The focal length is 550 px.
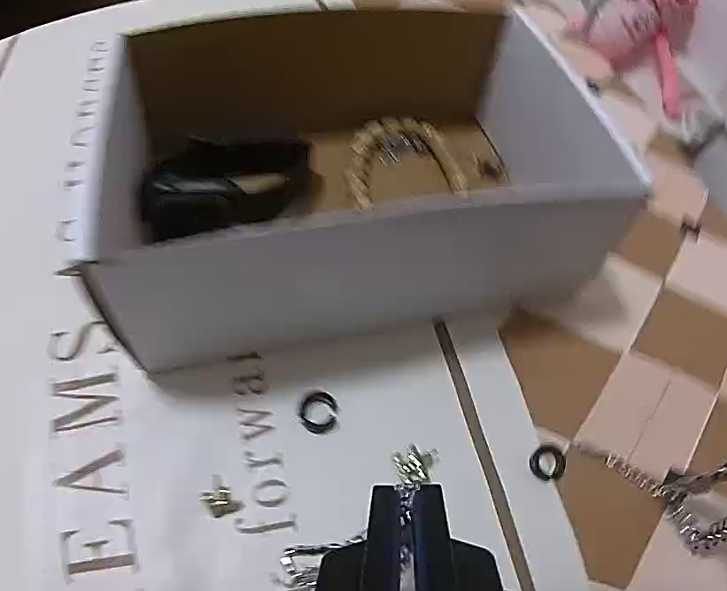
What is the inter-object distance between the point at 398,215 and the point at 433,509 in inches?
3.03

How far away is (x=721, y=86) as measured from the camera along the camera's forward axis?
684 mm

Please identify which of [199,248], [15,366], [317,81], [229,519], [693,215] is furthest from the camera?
[693,215]

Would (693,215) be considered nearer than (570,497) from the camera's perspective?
No

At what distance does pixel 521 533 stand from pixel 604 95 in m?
0.280

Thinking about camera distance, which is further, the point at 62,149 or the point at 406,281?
the point at 62,149

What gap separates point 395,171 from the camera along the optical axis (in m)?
0.248

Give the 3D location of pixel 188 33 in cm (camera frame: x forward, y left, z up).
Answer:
(19.6, 7.2, 10.8)

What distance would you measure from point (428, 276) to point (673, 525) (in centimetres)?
13.5

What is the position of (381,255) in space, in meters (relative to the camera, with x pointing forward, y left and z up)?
(0.161, -0.005, 0.012)

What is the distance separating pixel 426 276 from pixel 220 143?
0.111 meters

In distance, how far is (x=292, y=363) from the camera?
194 millimetres

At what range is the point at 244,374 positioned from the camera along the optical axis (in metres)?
0.190

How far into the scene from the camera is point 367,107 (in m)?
0.255

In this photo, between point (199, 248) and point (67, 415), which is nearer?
point (199, 248)

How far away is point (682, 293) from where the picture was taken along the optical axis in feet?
0.759

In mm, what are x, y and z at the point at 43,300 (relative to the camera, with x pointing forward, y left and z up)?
(199, 134, 1)

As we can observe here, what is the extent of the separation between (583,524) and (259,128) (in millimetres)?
220

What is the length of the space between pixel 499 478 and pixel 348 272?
0.088 metres

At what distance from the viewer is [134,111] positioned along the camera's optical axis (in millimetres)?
200

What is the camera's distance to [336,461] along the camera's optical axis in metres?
0.176

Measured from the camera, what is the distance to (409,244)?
15.9cm

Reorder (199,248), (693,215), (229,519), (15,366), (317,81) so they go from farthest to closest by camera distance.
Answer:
1. (693,215)
2. (317,81)
3. (15,366)
4. (229,519)
5. (199,248)
